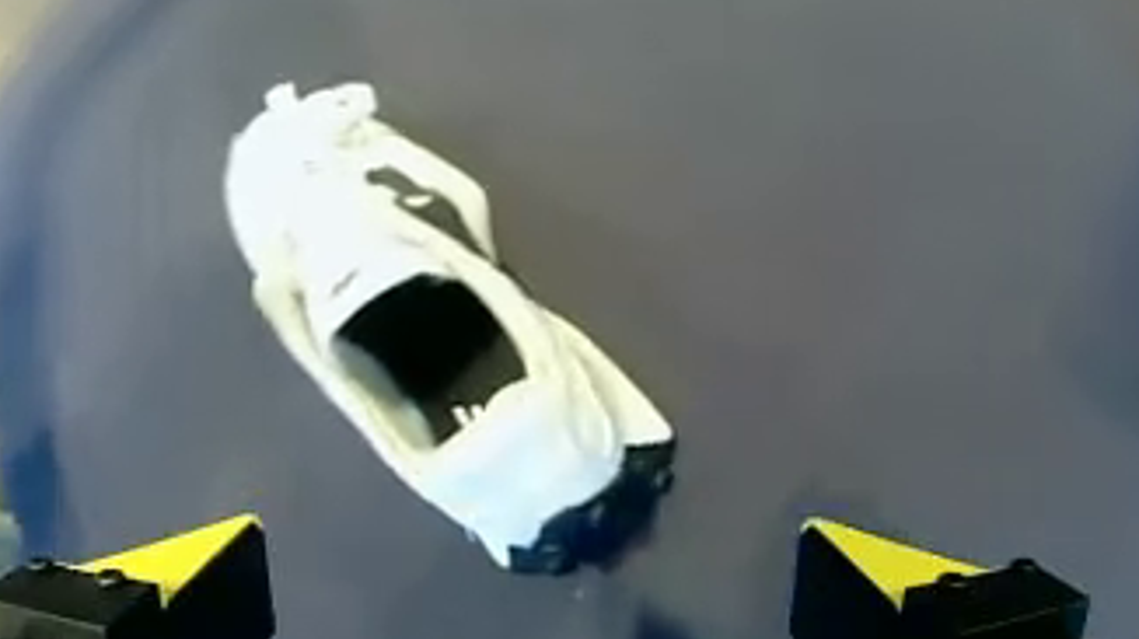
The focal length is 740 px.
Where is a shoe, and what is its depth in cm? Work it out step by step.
Position in the image: (340, 305)
Opposite edges: (334, 404), (503, 270)
Size in the image = √((503 − 334)² + (404 − 270)²) = 216 px
Real size ≈ 7.9 cm
Distance = focal length × real size / size in the image = 740 × 7.9 / 216 = 27.1 cm
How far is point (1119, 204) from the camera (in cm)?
25.6
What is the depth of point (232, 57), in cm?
51.6
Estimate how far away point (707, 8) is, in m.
0.374
